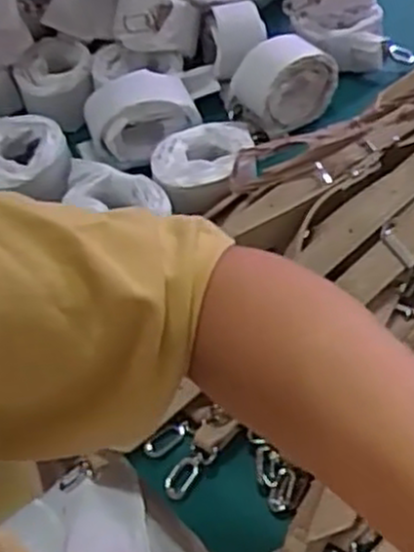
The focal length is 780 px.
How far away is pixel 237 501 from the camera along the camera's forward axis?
0.522 m

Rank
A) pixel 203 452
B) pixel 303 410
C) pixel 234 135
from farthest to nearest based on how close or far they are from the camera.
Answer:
pixel 234 135, pixel 203 452, pixel 303 410

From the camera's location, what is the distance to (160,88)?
2.319 ft

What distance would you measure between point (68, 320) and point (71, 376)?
2.2 cm

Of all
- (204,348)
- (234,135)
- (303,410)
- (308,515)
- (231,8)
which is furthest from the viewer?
(231,8)

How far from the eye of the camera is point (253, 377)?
0.291 m

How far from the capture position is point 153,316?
0.303 meters

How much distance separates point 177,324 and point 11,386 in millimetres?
66

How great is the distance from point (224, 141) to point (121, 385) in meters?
0.405

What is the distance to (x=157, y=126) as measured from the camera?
2.354 ft

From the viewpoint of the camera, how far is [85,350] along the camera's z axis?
30.3 cm

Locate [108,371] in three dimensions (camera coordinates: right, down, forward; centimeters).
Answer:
(-3.8, 3.7, 30.9)

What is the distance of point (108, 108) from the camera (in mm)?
703

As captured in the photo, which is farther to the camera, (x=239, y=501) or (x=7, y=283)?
(x=239, y=501)

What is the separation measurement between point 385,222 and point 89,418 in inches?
10.42

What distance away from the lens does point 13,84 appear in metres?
0.772

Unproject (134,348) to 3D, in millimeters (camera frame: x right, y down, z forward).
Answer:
(-27, 28, 306)

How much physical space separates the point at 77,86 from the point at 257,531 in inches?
17.92

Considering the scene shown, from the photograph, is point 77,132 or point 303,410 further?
point 77,132

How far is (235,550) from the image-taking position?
0.507 meters

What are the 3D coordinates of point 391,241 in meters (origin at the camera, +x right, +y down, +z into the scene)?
(0.118, -0.022, 0.491)

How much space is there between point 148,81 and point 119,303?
1.506ft
